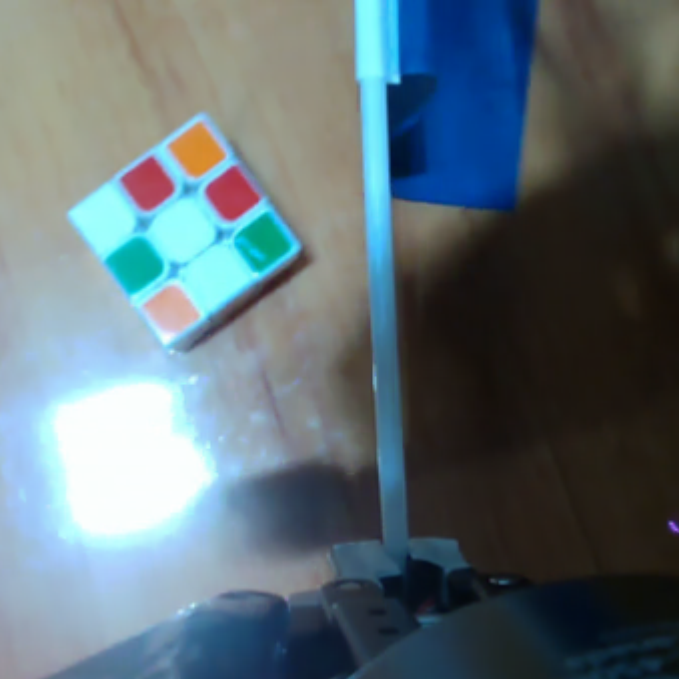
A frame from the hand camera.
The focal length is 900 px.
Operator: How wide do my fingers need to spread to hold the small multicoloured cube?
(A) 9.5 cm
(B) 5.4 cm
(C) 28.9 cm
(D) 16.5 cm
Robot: B
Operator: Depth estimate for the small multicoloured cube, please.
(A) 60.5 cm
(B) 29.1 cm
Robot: B
